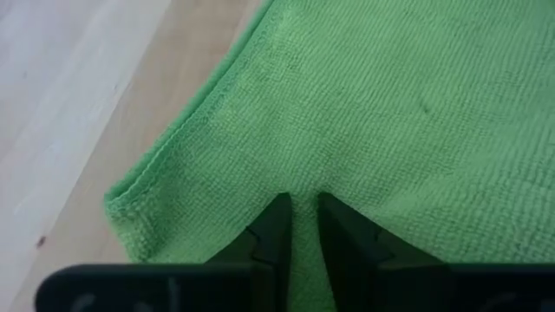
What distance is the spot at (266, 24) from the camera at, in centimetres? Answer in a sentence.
The depth of the spot at (266, 24) is 14.2 cm.
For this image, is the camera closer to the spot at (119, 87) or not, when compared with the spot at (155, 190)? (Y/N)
N
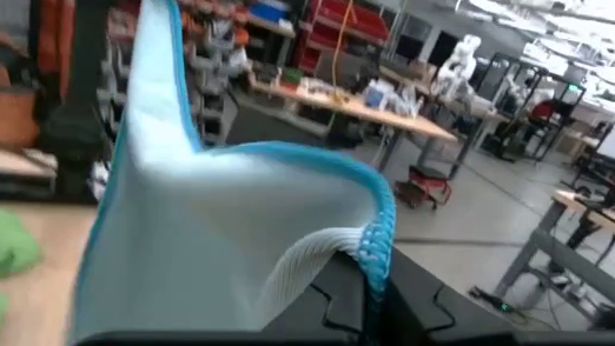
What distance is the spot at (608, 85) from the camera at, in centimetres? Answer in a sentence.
The depth of the spot at (608, 85) is 506.1 cm.
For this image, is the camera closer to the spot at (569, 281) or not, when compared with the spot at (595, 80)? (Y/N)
Y
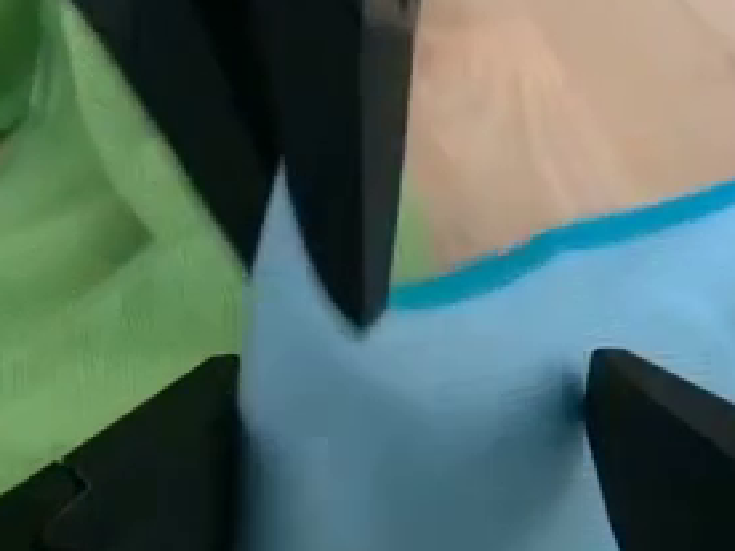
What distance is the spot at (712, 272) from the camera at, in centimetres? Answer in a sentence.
The depth of the spot at (712, 272) is 19.7 cm.
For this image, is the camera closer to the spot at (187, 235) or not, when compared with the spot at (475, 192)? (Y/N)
Y
